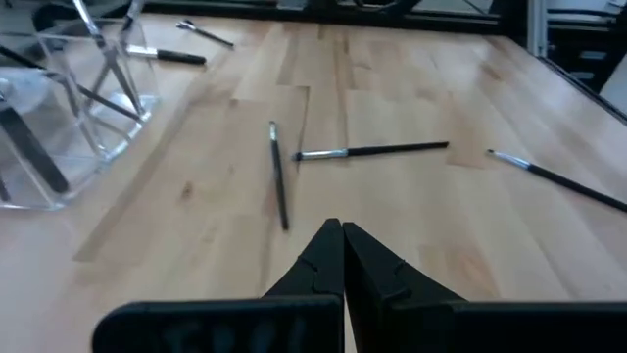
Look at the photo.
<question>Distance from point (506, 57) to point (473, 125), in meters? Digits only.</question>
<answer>0.264</answer>
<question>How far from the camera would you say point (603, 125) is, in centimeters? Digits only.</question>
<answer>35.6</answer>
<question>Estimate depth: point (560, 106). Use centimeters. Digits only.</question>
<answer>38.6</answer>
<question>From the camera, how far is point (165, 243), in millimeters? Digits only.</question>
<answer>205</answer>
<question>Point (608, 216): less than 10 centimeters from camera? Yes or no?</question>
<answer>no</answer>
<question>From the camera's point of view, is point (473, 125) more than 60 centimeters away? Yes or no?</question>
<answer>no</answer>
